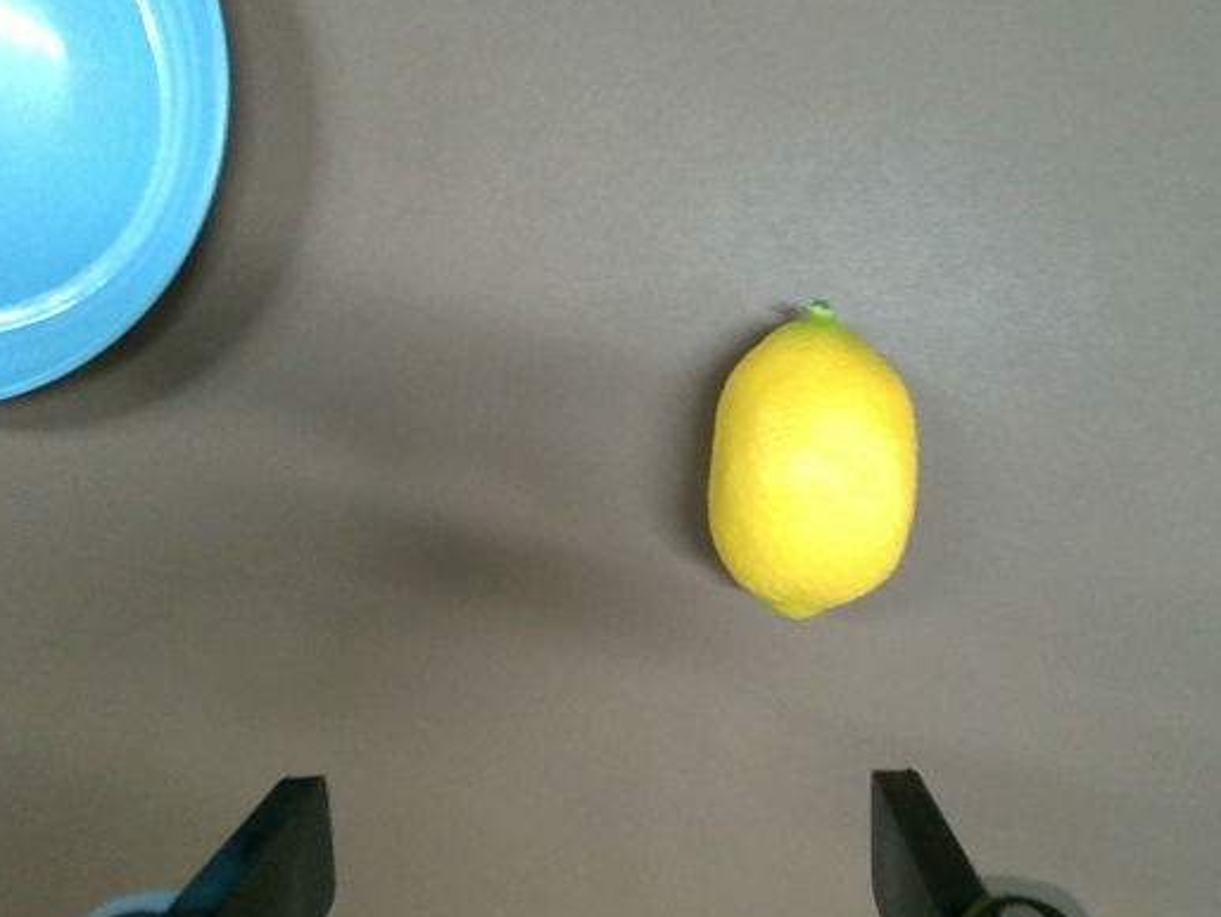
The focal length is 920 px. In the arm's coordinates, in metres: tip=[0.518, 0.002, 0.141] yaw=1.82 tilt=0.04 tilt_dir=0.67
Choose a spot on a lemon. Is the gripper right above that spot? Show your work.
Lemon: at (813, 447)
Spot straight below the gripper: (619, 562)
Error right in the image ≈ 0.054 m
Error up in the image ≈ 0.046 m
Image right, in the arm's axes = (cos(yaw), sin(yaw)) = (cos(1.82), sin(1.82)) = (-0.247, 0.969)
Image up, in the arm's axes = (-sin(yaw), cos(yaw)) = (-0.969, -0.247)
Move = error right * image right + error up * image up = 0.054 * (-0.247, 0.969) + 0.046 * (-0.969, -0.247) = (-0.058, 0.041) m
New position = tip + move = (0.518, 0.002) + (-0.058, 0.041) = (0.460, 0.043) m
Length of the move = sqrt((-0.058)^2 + 0.041^2) = 0.071 m
Lined up (within 0.02 m)? 0.071 >= 0.02, so no
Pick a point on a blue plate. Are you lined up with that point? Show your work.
Blue plate: at (65, 60)
Spot straight below the gripper: (619, 562)
Error right in the image ≈ -0.164 m
Error up in the image ≈ 0.159 m
Image right, in the arm's axes = (cos(yaw), sin(yaw)) = (cos(1.82), sin(1.82)) = (-0.247, 0.969)
Image up, in the arm's axes = (-sin(yaw), cos(yaw)) = (-0.969, -0.247)
Move = error right * image right + error up * image up = -0.164 * (-0.247, 0.969) + 0.159 * (-0.969, -0.247) = (-0.114, -0.198) m
New position = tip + move = (0.518, 0.002) + (-0.114, -0.198) = (0.404, -0.196) m
Length of the move = sqrt((-0.114)^2 + (-0.198)^2) = 0.228 m
Lined up (within 0.02 m)? 0.228 >= 0.02, so no
